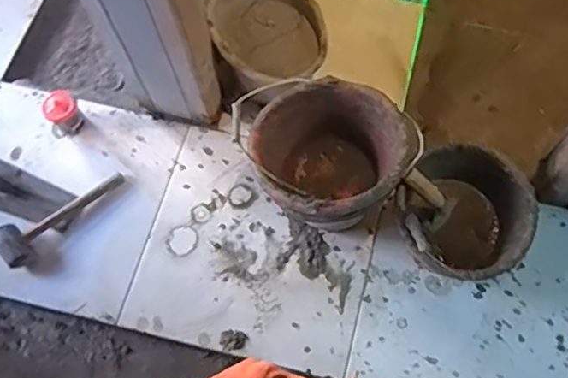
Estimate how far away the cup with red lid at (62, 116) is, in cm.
139.4
